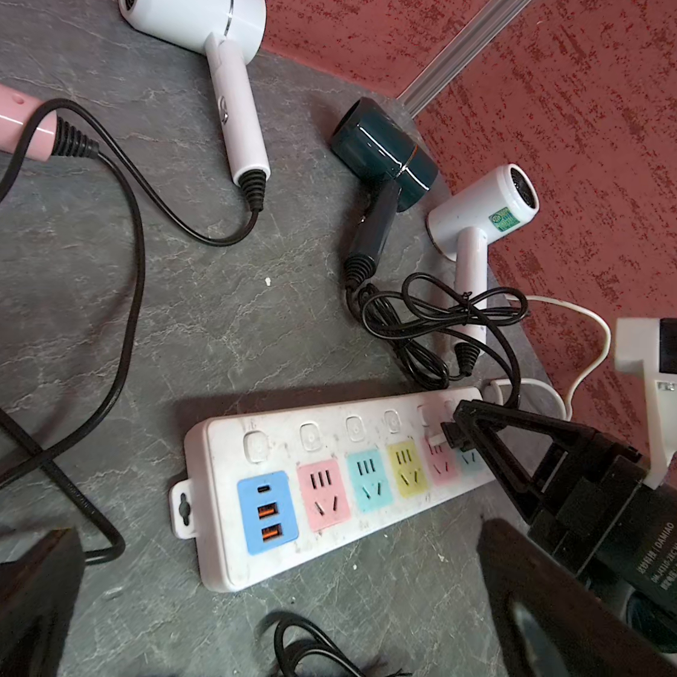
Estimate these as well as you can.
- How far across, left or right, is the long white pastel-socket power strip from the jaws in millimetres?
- Something like 13 millimeters to the right.
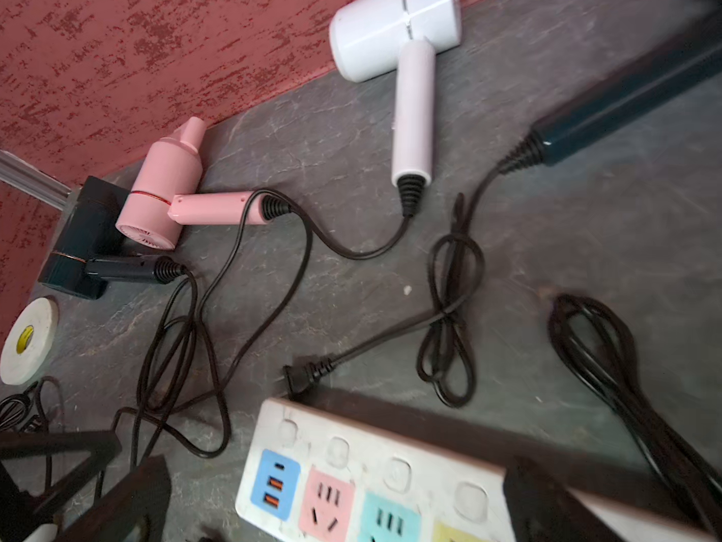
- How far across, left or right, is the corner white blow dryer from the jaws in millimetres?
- Something like 54 millimeters to the right.
